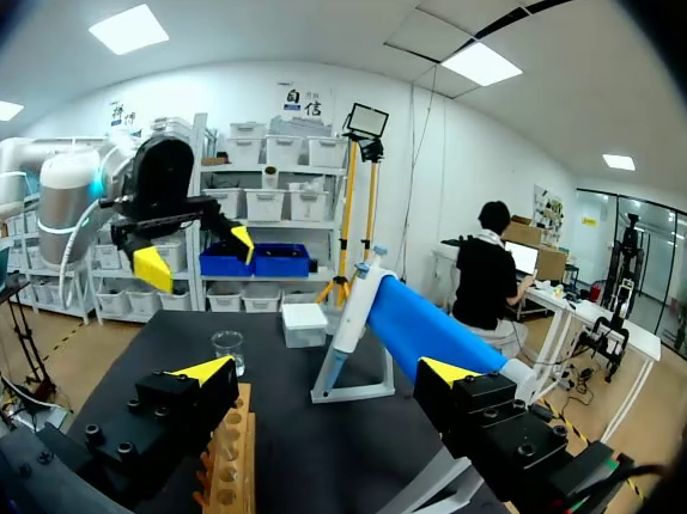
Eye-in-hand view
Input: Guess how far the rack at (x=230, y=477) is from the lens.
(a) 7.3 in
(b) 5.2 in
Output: a
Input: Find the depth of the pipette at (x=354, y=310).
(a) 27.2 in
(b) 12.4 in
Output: b
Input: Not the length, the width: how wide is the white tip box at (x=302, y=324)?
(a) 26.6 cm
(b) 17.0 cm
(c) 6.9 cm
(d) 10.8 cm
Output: d
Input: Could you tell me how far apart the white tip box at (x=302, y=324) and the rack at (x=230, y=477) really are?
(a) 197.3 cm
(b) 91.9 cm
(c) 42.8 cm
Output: c
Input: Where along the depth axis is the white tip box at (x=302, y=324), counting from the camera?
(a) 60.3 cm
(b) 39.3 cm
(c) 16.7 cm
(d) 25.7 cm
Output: a
